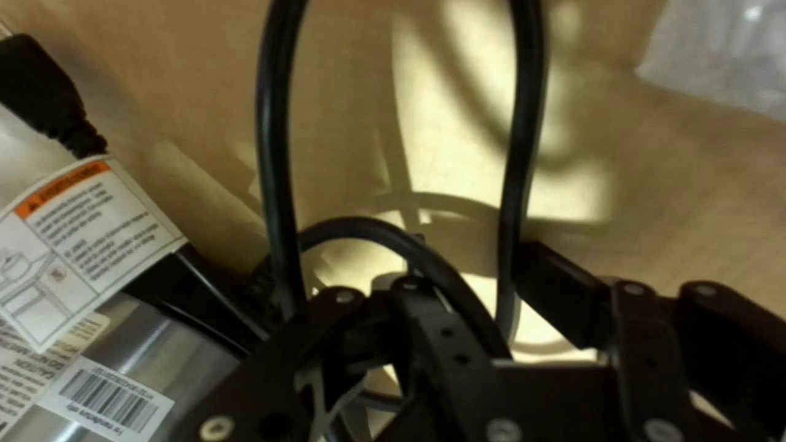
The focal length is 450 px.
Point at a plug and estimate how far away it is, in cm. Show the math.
Location: (39, 96)
Edges: (24, 121), (70, 80)
Size in pixels = √((70 − 24)² + (121 − 80)²) = 62 px
True size ≈ 2.3 cm
Depth = focal length × true size ÷ size in pixels = 450 × 2.3 ÷ 62 = 16.7 cm
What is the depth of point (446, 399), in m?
0.078
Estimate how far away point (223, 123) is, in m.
0.182
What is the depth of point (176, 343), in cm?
19.2
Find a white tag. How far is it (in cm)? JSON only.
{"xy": [94, 396], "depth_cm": 16.8}
